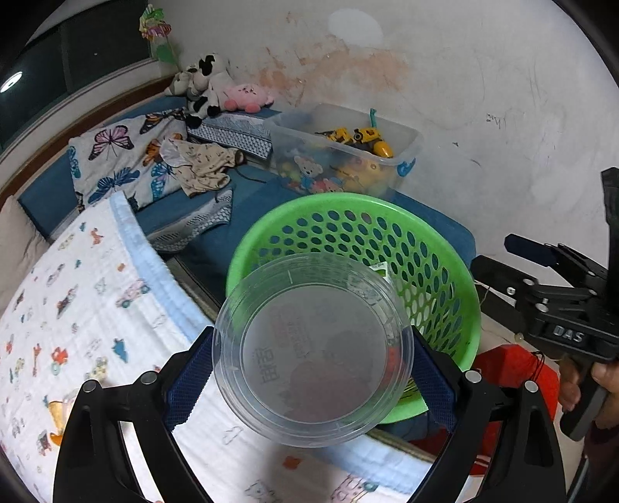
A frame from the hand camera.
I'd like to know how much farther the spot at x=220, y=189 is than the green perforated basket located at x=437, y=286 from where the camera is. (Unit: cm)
51.2
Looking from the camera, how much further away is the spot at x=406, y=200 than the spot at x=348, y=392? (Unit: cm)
70.5
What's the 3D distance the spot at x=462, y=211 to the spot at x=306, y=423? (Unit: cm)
88.0
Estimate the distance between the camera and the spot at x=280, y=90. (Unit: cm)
82.5
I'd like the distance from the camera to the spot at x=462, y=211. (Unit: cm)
71.9
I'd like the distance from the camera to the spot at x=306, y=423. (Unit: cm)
8.9
